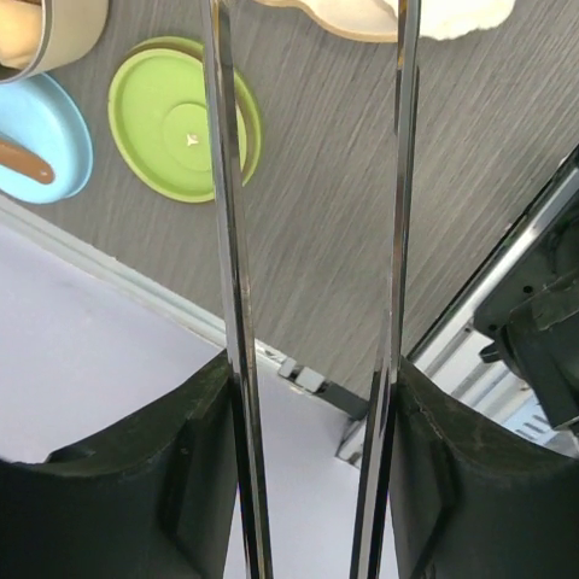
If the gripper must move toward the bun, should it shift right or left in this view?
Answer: left
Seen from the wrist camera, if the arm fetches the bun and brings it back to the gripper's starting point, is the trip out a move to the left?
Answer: yes
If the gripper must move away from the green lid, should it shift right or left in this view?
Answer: right
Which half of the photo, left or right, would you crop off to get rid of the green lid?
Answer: left
